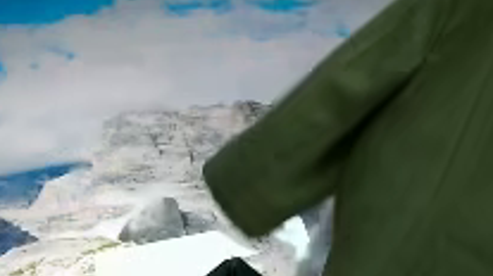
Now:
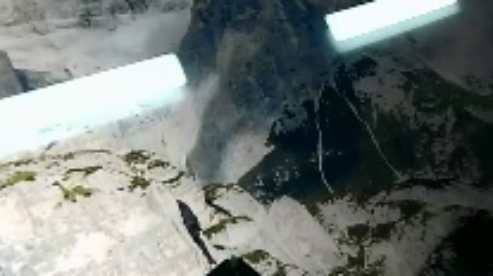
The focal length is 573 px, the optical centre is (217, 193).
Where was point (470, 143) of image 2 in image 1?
out of view
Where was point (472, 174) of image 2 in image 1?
out of view
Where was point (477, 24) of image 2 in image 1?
out of view
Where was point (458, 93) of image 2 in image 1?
out of view
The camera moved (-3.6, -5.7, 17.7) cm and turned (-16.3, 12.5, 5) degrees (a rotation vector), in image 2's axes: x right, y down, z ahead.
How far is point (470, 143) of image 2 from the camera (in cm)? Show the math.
Match in image 1: out of view, so can't triangulate
Estimated depth: about 58.6 cm
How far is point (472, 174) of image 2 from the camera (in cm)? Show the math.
Match in image 1: out of view, so can't triangulate
Estimated depth: about 57.5 cm
